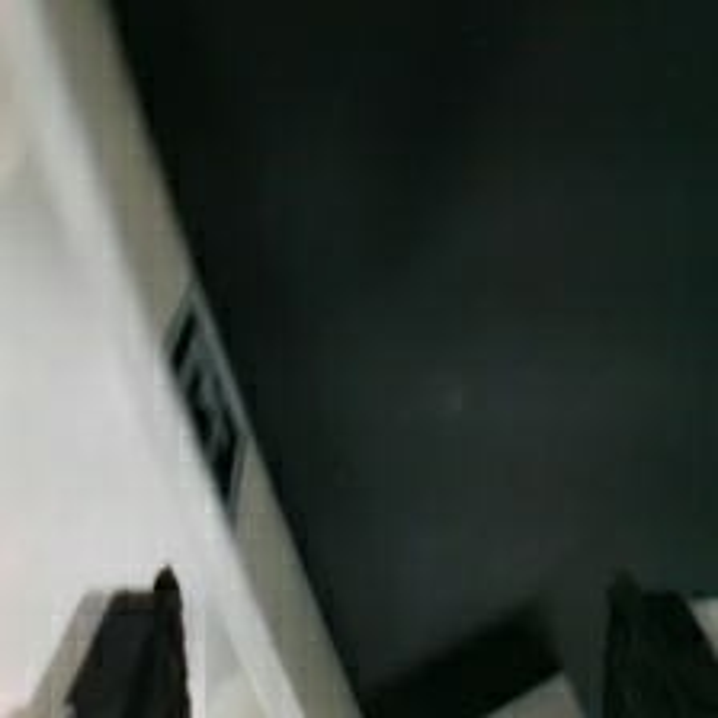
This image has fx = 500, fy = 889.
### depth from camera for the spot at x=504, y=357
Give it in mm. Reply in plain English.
As far as I can tell, the spot at x=504, y=357 is 132 mm from the camera.

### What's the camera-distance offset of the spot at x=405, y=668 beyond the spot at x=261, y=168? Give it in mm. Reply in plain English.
Seen from the camera, the spot at x=405, y=668 lies further off than the spot at x=261, y=168 by about 32 mm.

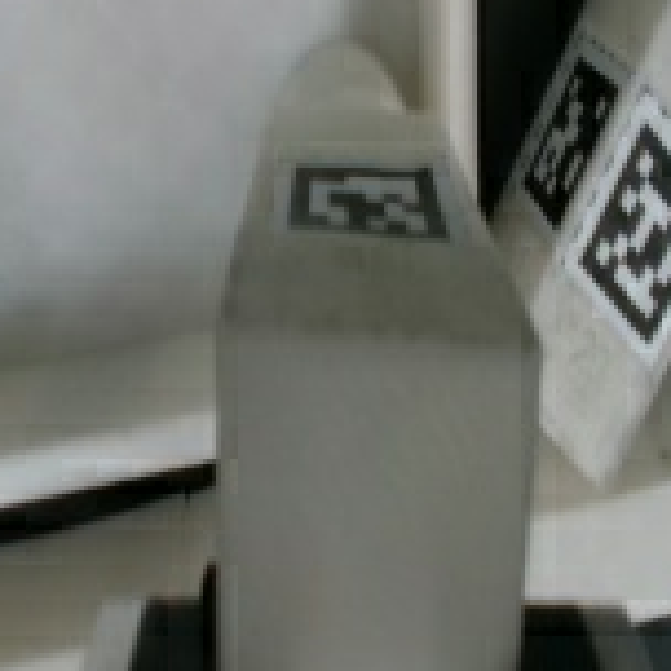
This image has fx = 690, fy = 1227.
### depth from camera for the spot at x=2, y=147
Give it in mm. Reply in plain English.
As far as I can tell, the spot at x=2, y=147 is 152 mm from the camera.

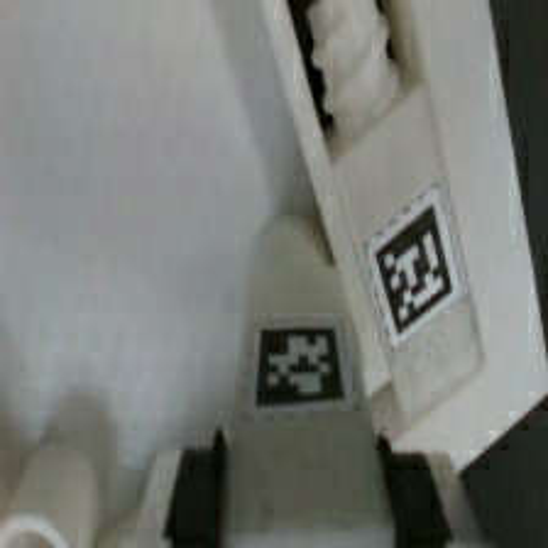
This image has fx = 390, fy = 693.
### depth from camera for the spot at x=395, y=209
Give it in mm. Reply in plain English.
As far as I can tell, the spot at x=395, y=209 is 123 mm from the camera.

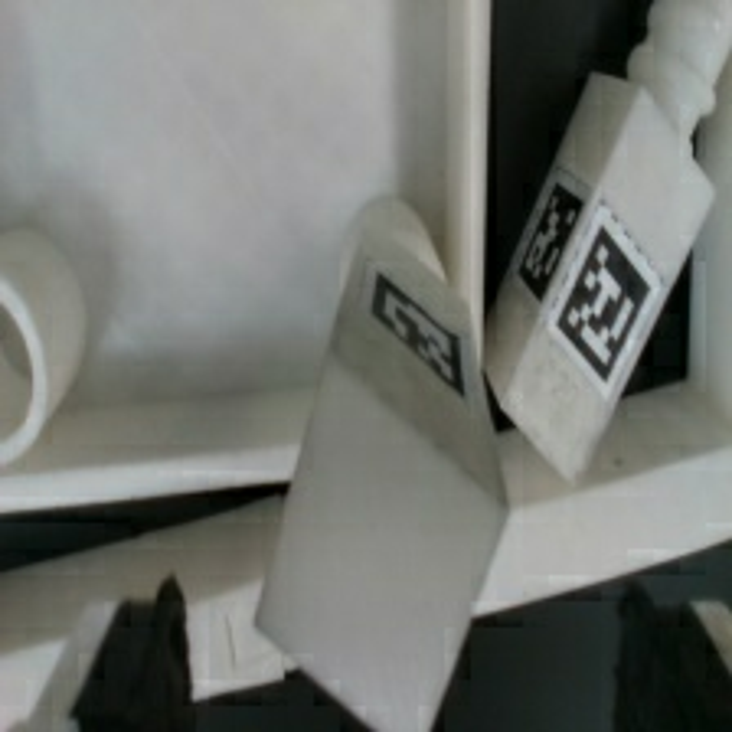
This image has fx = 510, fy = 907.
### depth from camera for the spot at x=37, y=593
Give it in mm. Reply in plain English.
As far as I can tell, the spot at x=37, y=593 is 172 mm from the camera.

